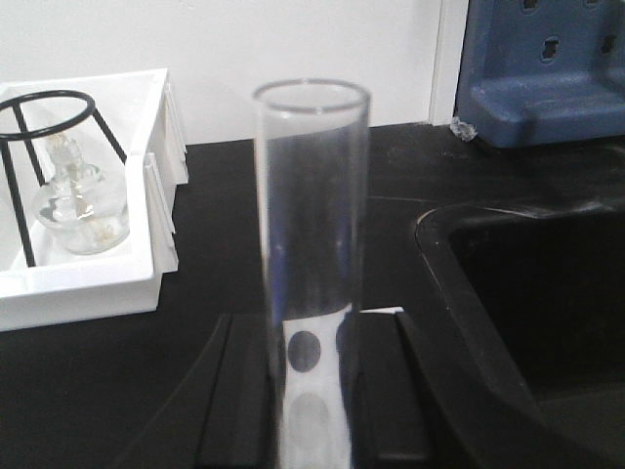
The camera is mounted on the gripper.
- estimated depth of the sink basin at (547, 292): 49.2 cm
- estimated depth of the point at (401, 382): 8.7 cm
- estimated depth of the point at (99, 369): 32.6 cm
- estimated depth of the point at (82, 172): 39.4 cm
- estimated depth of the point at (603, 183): 47.4 cm
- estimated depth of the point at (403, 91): 57.7 cm
